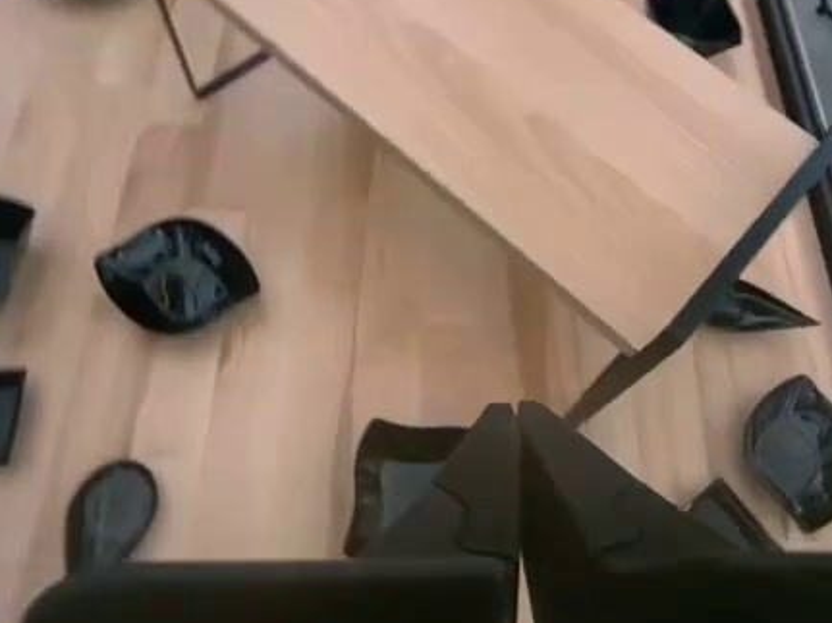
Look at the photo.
**How far away from the viewer does the leaf-shaped dish at (176, 274) sit?**
roughly 42.8 centimeters

**What width must the gripper clear to close on the leaf-shaped dish at (176, 274)?**
roughly 8.4 centimeters

**Work out how far the square wavy dish at (406, 477) is from the camera's viewpoint.**
roughly 39.7 centimeters

